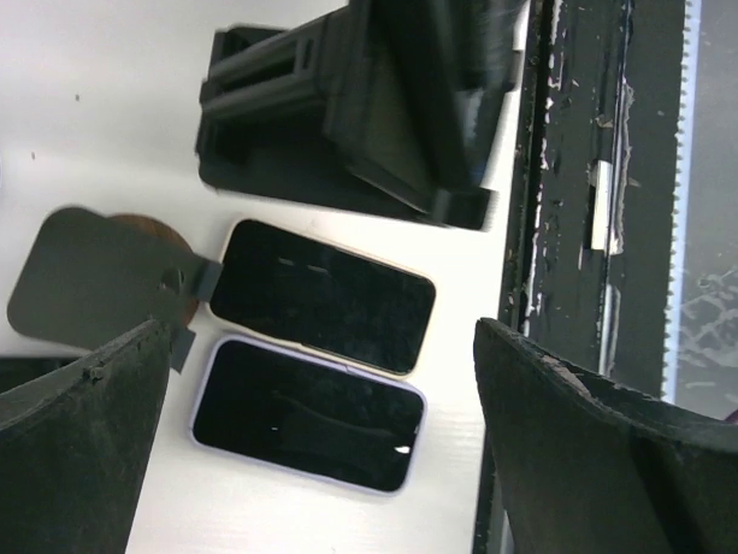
* **side offset from the fingertips to the phone at pixel (x=317, y=418):** Left: 0.004 m.
* **the phone at pixel (x=317, y=418) ahead of fingertips along the approach axis:** 0.059 m.
